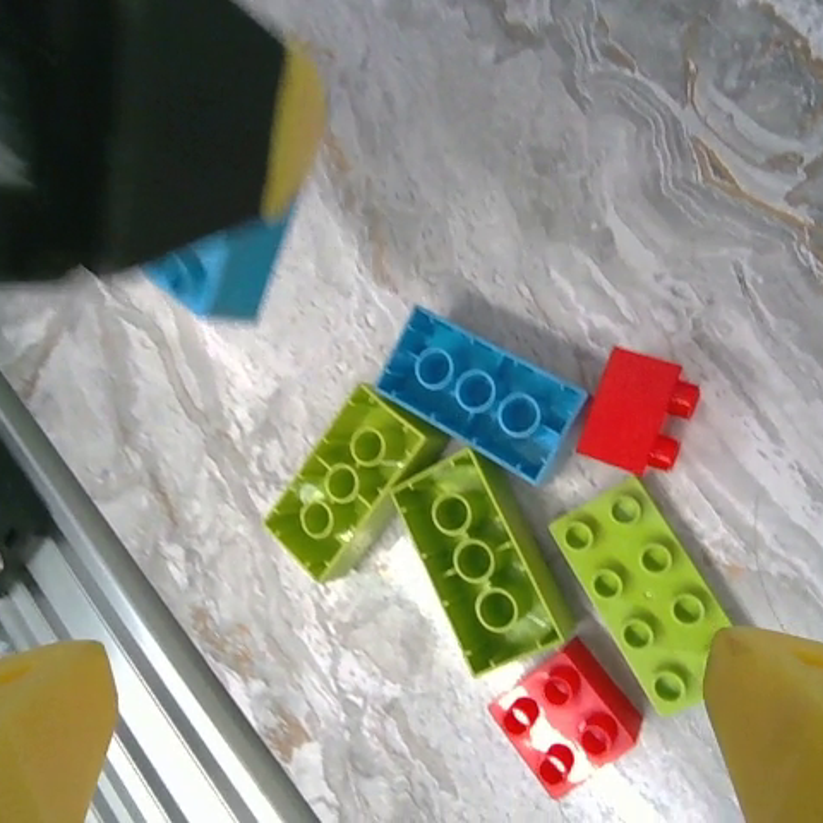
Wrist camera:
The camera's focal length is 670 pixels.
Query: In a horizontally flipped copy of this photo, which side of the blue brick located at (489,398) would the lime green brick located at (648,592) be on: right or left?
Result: left
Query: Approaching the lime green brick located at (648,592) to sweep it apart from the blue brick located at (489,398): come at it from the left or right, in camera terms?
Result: left
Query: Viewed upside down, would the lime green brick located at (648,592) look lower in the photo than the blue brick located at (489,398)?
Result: no
